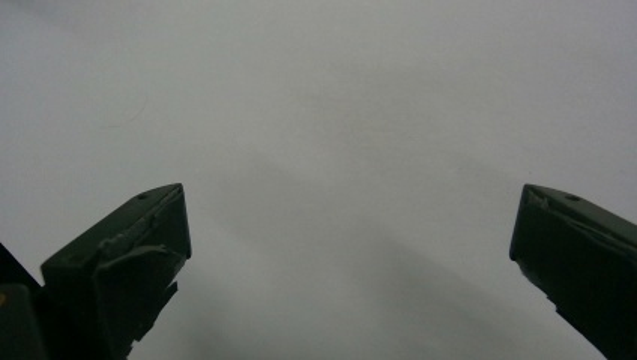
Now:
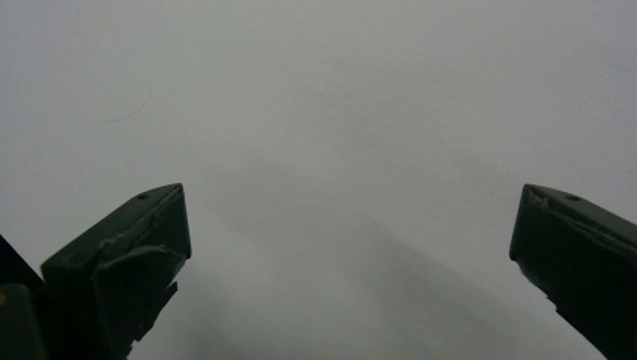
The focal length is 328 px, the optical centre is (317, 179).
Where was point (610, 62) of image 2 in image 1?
[603, 64]
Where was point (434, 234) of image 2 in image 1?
[432, 235]
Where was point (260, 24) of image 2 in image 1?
[258, 29]
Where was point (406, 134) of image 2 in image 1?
[403, 136]
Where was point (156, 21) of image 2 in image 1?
[155, 26]
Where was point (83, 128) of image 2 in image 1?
[82, 132]
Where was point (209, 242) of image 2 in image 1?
[208, 245]
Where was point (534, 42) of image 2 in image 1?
[528, 45]
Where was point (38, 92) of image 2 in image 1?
[37, 97]
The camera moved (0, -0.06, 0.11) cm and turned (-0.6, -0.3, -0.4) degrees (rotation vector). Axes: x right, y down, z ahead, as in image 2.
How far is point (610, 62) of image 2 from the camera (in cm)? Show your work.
Match in image 1: (603, 64)
Lens distortion: small
Corrected for the turn = (603, 64) rotated by (0.6, 0.3, 0.4) degrees = (608, 62)
Parallax in x = 608 - 610 = -2 px, too small to triangulate
Depth by eye ~ 16.6 cm
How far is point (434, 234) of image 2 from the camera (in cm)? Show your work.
Match in image 1: (432, 235)
Lens distortion: small
Corrected for the turn = (432, 235) rotated by (0.6, 0.3, 0.4) degrees = (433, 232)
Parallax in y = 232 - 234 = -2 px, too small to triangulate
Depth by eye ~ 14.4 cm
